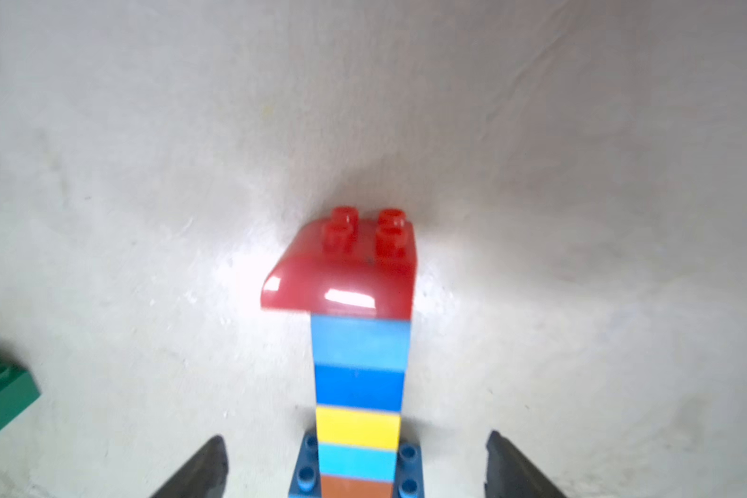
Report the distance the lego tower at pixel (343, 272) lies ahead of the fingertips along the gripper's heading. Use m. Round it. 0.02 meters
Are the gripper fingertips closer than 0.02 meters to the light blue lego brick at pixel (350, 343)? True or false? False
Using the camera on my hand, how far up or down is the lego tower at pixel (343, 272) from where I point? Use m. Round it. Up: 0.05 meters
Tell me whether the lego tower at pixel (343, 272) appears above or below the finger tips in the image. Above
